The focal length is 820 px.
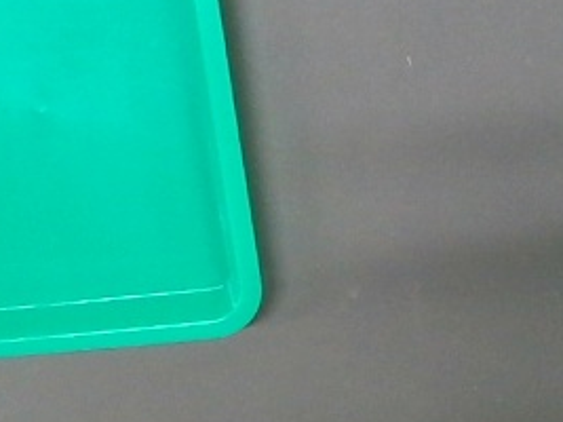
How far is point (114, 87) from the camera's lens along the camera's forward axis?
53.0cm

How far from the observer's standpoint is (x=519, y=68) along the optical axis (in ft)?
1.680

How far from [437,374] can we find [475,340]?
3.7 centimetres

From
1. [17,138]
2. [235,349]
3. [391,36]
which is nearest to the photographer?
[391,36]

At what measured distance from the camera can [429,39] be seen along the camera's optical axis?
0.510 m

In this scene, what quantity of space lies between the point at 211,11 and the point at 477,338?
0.285m

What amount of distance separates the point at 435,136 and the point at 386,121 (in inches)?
1.28

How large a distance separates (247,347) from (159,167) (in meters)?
0.144

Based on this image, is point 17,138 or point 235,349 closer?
point 17,138

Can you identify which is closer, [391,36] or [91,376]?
[391,36]

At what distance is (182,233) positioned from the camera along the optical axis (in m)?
0.558

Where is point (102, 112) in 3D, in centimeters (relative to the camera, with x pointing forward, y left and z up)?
(53.6, 11.9, 6.5)

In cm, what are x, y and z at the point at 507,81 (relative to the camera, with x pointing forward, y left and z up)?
(51.5, -14.0, 8.1)

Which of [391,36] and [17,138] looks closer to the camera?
[391,36]

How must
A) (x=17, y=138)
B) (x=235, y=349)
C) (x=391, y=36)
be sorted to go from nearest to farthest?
(x=391, y=36), (x=17, y=138), (x=235, y=349)

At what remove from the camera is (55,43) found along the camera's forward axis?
1.716ft

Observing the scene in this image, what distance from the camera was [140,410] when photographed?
60.5cm

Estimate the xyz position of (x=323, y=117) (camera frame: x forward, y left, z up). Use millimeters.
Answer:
(528, -27, 60)

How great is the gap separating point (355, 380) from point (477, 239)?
13.4 cm

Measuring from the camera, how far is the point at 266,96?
1.725ft

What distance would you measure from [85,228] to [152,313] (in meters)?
0.075

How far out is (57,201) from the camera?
557 mm

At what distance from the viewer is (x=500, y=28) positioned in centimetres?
50.5
